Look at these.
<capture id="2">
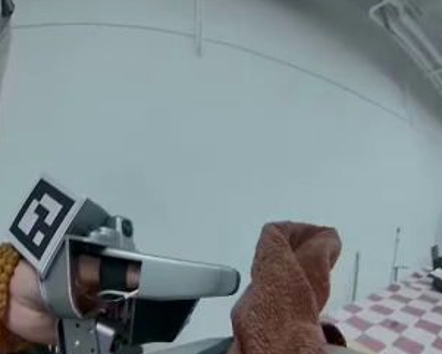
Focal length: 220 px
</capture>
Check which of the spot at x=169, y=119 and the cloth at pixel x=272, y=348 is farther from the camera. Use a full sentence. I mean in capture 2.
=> Of the spot at x=169, y=119 and the cloth at pixel x=272, y=348, the camera is farther from the spot at x=169, y=119.
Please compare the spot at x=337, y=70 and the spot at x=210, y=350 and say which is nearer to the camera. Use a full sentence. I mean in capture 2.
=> In the depth comparison of the spot at x=337, y=70 and the spot at x=210, y=350, the closer one is the spot at x=210, y=350.
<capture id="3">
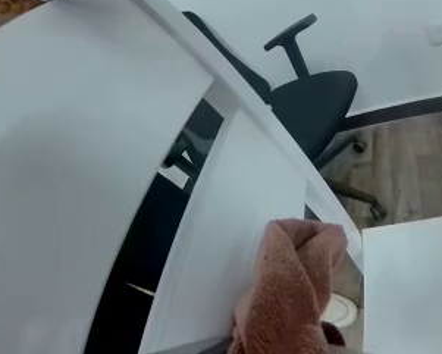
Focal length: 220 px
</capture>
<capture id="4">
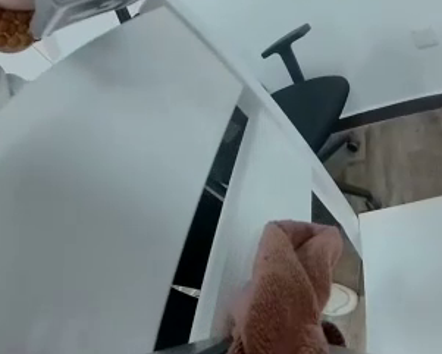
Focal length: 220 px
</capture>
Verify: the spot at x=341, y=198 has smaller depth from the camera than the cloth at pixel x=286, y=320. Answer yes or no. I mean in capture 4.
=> No.
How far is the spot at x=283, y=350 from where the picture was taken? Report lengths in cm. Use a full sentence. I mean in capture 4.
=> The estimated depth of the spot at x=283, y=350 from the camera is 6.6cm.
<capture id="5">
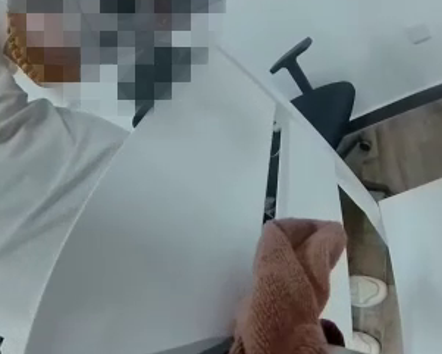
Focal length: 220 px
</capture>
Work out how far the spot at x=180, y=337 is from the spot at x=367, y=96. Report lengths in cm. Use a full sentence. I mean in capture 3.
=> The 3D distance between the spot at x=180, y=337 and the spot at x=367, y=96 comes to 116.1cm.
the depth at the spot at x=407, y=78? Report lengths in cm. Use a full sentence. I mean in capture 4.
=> The distance between the lens and the spot at x=407, y=78 is 78.0cm.
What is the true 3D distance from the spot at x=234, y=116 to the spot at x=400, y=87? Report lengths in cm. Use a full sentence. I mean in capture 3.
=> The spot at x=234, y=116 and the spot at x=400, y=87 are 104.6cm apart.
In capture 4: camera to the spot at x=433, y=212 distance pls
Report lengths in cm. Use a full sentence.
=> The depth of the spot at x=433, y=212 is 25.8cm.
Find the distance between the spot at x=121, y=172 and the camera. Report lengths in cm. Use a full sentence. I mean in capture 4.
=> The photo places the spot at x=121, y=172 at a depth of 10.3cm.
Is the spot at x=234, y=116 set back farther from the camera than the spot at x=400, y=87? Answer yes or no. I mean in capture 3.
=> No.
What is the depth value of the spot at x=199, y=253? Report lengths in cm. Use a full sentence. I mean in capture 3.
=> In camera coordinates, the spot at x=199, y=253 has a depth of 11.3cm.
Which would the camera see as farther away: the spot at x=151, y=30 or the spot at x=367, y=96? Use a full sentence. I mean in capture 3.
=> Depth comparison of the spot at x=151, y=30 and the spot at x=367, y=96: the farther is the spot at x=367, y=96.
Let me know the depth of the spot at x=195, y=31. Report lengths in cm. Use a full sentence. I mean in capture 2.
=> The camera is separated from the spot at x=195, y=31 by 96.2cm.
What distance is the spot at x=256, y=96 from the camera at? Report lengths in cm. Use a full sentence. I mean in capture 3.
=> The distance from the camera to the spot at x=256, y=96 is 18.7cm.
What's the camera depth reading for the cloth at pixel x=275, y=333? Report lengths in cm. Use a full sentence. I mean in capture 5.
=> From the lens, the cloth at pixel x=275, y=333 is about 7.0cm away.
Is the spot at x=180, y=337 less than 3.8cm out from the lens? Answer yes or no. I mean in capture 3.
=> No.
